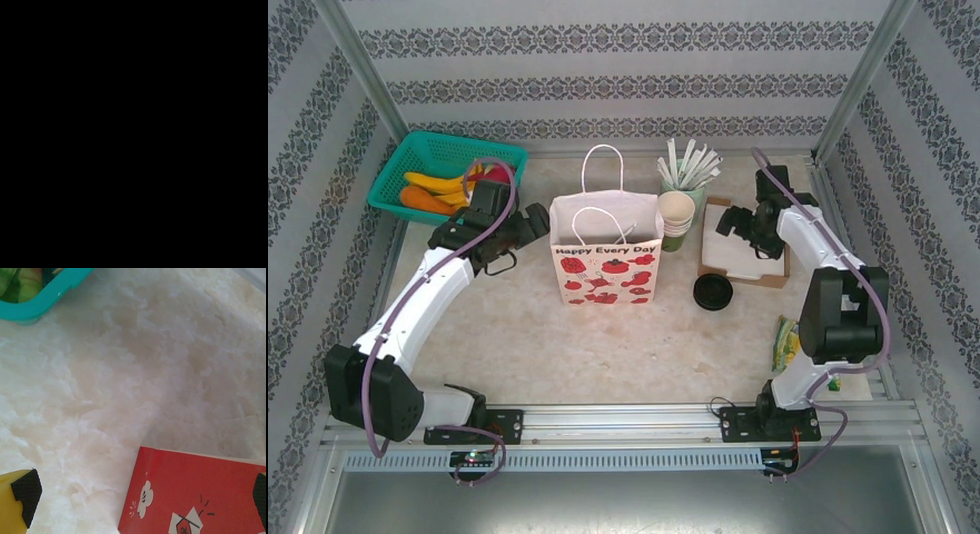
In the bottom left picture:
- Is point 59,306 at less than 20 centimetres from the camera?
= nope
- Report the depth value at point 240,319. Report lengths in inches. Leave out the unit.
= 15
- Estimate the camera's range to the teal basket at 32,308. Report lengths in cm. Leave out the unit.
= 18
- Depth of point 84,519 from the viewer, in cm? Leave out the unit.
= 26
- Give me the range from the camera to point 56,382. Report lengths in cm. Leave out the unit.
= 27
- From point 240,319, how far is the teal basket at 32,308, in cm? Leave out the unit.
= 36
